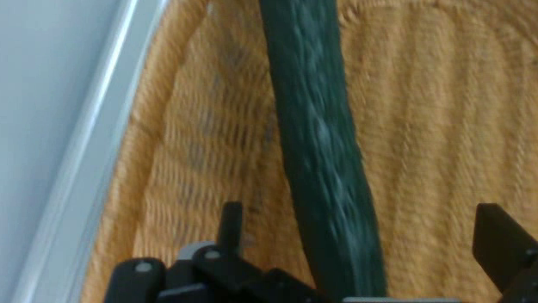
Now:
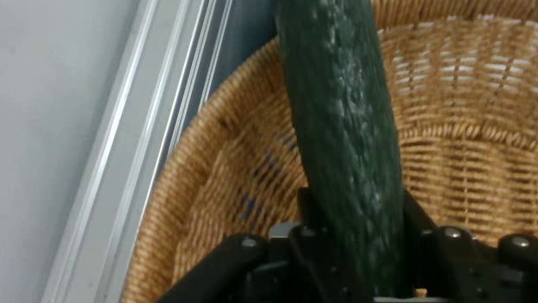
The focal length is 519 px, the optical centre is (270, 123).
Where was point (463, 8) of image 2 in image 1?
out of view
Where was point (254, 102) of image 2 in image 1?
out of view
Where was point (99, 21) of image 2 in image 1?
out of view
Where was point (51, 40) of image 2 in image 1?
out of view
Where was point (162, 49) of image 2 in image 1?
out of view
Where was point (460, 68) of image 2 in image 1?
out of view
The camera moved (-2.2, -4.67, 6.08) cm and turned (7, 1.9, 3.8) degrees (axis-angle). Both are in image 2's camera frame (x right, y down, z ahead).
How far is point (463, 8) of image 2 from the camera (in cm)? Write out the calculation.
Same point in image 1: out of view, so can't triangulate
Depth ~ 23.8 cm
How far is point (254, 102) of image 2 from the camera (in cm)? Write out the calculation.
Same point in image 1: out of view, so can't triangulate
Depth ~ 24.4 cm
